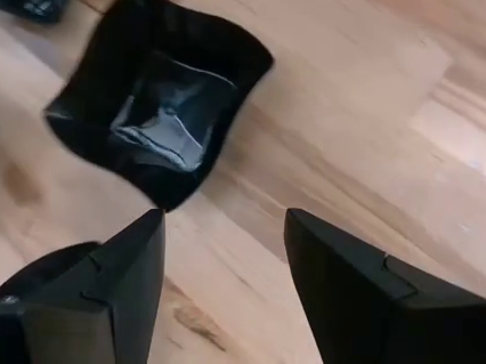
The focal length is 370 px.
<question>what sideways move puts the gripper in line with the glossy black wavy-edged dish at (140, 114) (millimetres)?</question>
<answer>left by 41 mm</answer>
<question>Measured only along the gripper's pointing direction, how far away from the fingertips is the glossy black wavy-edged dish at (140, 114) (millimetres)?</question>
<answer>approx. 105 mm</answer>
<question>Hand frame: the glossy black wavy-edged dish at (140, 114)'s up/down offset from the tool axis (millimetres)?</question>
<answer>up by 6 mm</answer>
